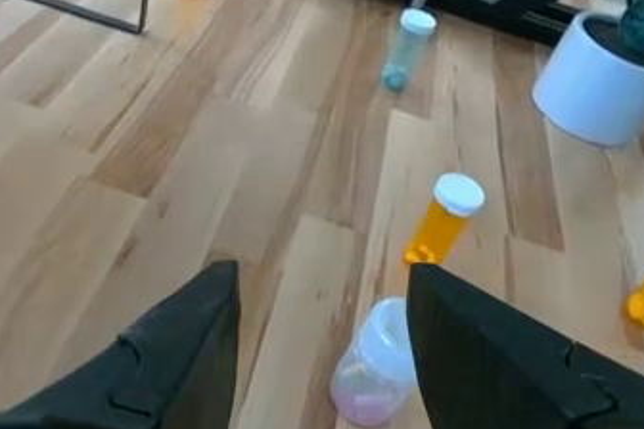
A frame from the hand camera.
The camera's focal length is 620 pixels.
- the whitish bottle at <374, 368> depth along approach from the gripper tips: 12 cm
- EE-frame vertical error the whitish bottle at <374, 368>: Down 11 cm
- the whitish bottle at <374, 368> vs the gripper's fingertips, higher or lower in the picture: Lower
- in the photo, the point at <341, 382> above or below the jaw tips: Below
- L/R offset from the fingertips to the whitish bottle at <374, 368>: Right 3 cm
